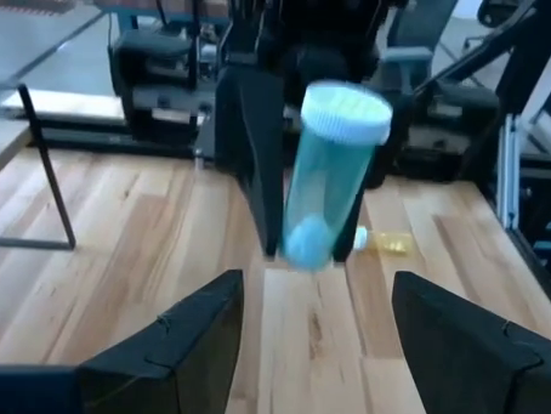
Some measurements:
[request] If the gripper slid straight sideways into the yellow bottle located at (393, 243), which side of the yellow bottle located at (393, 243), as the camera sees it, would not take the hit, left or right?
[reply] right
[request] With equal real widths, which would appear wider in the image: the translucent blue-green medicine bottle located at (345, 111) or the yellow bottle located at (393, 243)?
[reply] the translucent blue-green medicine bottle
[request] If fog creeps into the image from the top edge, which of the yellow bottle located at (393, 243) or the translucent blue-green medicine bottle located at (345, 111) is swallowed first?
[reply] the translucent blue-green medicine bottle
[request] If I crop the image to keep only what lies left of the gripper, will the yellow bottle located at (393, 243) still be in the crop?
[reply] no
